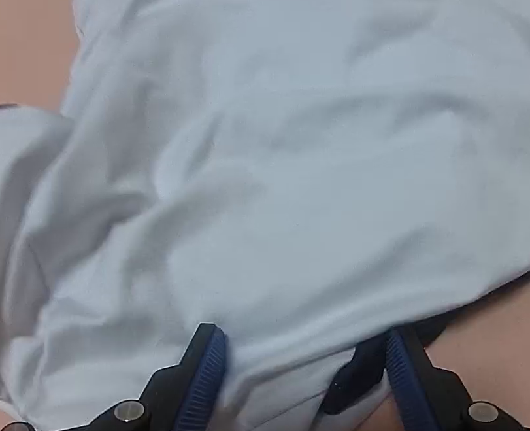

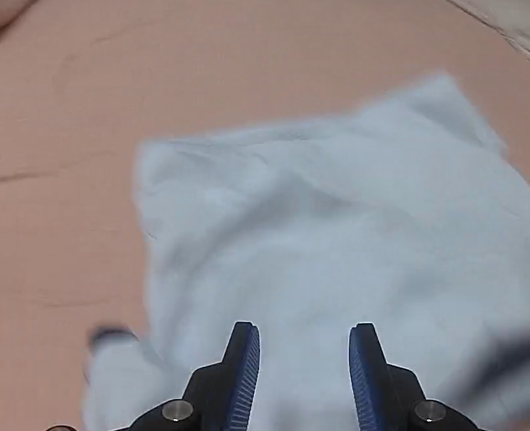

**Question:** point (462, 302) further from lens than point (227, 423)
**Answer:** Yes

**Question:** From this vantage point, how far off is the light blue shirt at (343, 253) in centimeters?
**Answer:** ~23.8 centimetres

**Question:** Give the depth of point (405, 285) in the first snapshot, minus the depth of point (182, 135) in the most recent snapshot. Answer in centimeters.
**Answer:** -23.1 centimetres

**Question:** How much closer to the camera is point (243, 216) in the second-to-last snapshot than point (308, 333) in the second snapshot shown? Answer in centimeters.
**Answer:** 7.6 centimetres

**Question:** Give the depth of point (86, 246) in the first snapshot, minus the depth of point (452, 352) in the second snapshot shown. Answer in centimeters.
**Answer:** -6.2 centimetres

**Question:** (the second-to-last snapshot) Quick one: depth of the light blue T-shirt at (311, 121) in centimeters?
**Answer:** ~13.4 centimetres

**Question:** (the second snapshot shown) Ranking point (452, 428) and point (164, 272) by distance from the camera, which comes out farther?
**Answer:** Point (164, 272)

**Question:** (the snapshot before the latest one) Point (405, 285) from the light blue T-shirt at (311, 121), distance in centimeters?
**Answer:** ~6.2 centimetres

